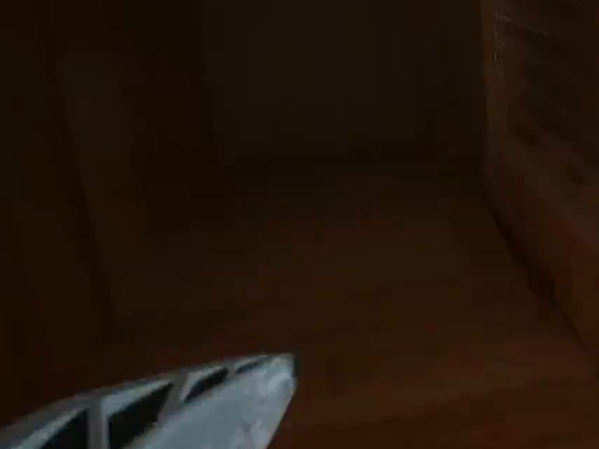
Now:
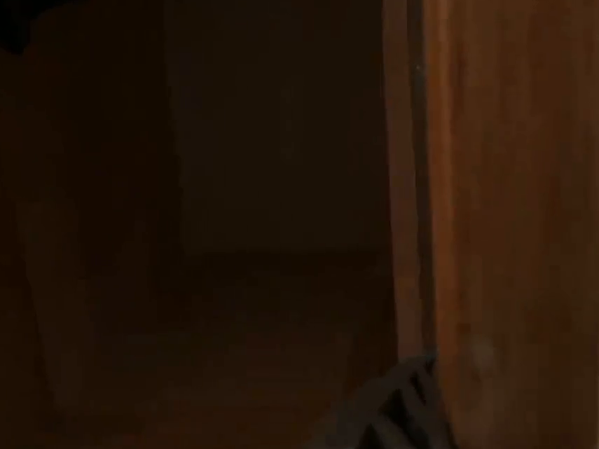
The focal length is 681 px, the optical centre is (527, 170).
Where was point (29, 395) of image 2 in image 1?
[90, 300]
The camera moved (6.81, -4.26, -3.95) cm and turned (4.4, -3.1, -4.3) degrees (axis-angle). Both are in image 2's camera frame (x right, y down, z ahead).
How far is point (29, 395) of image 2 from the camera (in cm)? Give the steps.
In image 1: (90, 300)
Lens distortion: too large to triangulate
Depth ≈ 24.4 cm
